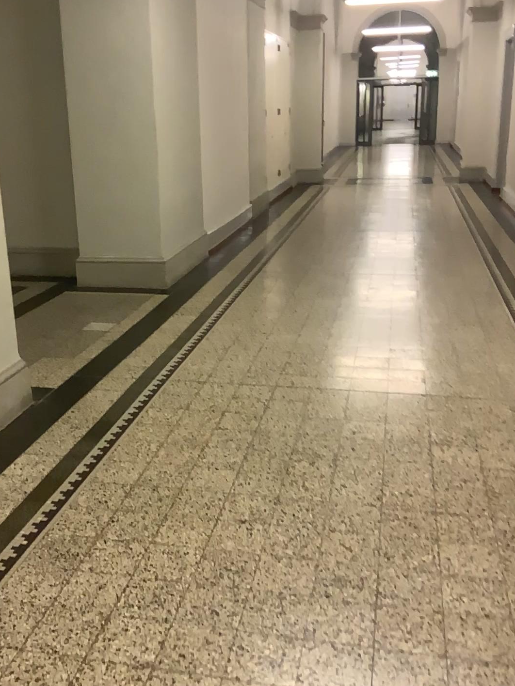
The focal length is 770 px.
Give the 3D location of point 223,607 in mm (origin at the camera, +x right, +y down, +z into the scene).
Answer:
(-106, 819, 2428)

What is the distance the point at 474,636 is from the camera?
231 centimetres

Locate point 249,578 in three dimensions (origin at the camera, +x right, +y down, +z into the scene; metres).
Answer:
(-0.03, 0.77, 2.58)

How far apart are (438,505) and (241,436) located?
0.99m

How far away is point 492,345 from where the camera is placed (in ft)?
15.9

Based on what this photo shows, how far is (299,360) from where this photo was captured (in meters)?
4.56

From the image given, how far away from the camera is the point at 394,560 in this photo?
2.67m

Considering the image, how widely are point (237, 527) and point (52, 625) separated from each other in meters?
0.78

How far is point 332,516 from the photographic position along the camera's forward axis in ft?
9.65

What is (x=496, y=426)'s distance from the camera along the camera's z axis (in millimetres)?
3726

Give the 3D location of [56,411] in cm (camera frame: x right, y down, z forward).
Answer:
(-103, 35, 392)

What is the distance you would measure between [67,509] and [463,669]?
5.11 feet

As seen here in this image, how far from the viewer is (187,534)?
9.29 ft

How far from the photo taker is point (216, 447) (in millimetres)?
3515

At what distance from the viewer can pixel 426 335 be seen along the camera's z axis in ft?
16.5
